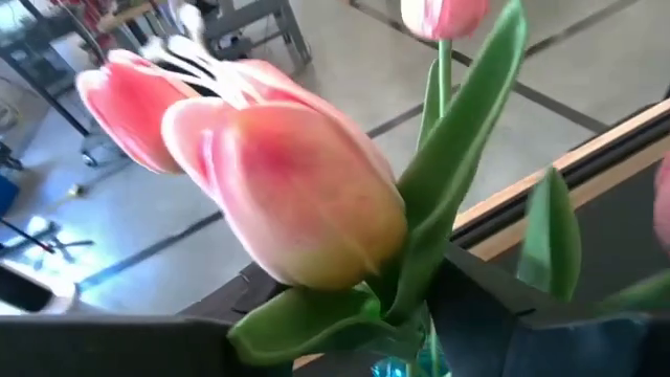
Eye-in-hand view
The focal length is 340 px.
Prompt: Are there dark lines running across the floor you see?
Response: Yes, there are.

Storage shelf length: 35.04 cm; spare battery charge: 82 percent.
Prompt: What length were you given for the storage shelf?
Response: The storage shelf is 35.04 cm long.

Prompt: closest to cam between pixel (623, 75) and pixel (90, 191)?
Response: Pixel (623, 75).

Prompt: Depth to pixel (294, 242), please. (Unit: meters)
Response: 0.07 metres.

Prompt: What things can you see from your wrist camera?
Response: Pink flowers, green leaves, dark gripper parts, grey floor

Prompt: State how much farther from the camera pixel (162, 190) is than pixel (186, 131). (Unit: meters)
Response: 2.38 metres.

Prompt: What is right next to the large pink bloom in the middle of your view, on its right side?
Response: A long green leaf

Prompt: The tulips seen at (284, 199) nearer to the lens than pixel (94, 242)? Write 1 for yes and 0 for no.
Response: 1

